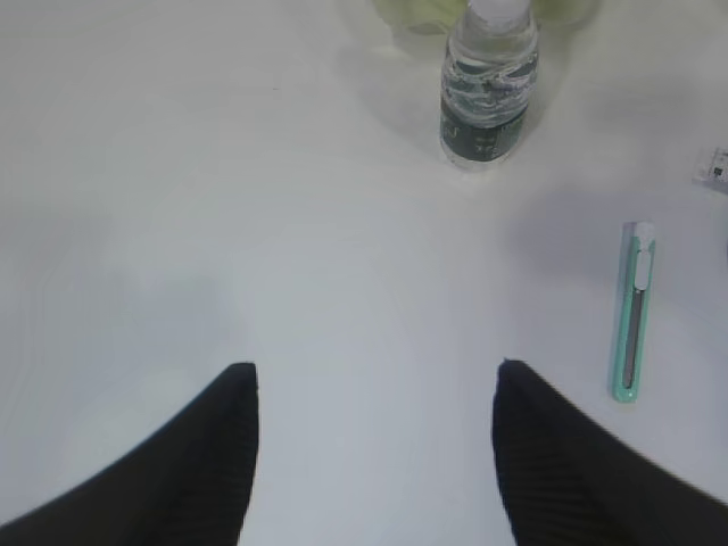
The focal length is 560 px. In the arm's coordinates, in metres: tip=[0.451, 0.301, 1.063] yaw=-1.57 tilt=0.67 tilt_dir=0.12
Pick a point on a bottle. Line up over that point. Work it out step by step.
Bottle: pixel (491, 54)
Spot straight below the gripper: (407, 416)
Gap right in the image ≈ 0.052 m
Gap up in the image ≈ 0.192 m
Image right, in the arm's axes = (cos(yaw), sin(yaw)) = (cos(-1.57), sin(-1.57)) = (0.001, -1.000)
Image up, in the arm's axes = (-sin(yaw), cos(yaw)) = (1.000, 0.001)
Move = gap right * image right + gap up * image up = 0.052 * (0.001, -1.000) + 0.192 * (1.000, 0.001) = (0.192, -0.052) m
New position = tip + move = (0.451, 0.301) + (0.192, -0.052) = (0.643, 0.249) m
Length of the move = sqrt(0.192^2 + (-0.052)^2) = 0.199 m
Lined up to begin with (within 0.02 m)? 0.199 >= 0.02, so no
